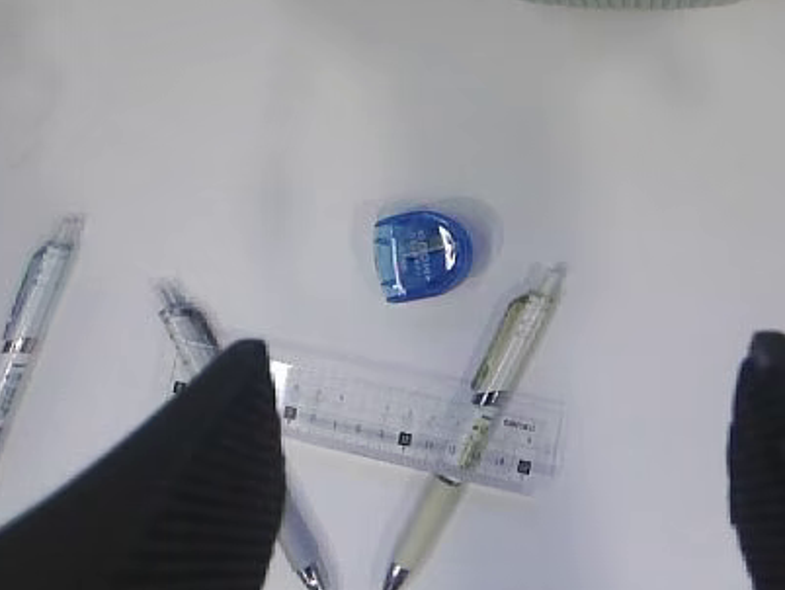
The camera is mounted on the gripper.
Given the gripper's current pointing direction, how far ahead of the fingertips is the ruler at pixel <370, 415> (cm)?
22.8cm
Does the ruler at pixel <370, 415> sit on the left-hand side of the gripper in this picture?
yes
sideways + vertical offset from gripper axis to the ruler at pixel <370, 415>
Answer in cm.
left: 5.1cm, then down: 19.3cm
